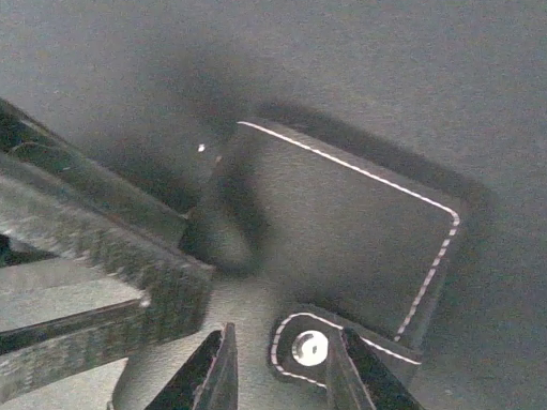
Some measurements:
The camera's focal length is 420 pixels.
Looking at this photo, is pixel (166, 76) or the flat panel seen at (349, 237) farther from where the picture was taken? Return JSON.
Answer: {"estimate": "pixel (166, 76)"}
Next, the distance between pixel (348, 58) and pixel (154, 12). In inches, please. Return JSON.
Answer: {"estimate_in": 3.1}
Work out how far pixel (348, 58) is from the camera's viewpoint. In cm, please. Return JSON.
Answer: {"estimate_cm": 14.4}
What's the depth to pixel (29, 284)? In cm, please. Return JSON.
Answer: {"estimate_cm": 13.2}
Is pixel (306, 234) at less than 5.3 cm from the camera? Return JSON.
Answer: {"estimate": false}
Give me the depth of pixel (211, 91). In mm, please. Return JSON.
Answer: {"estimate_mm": 154}
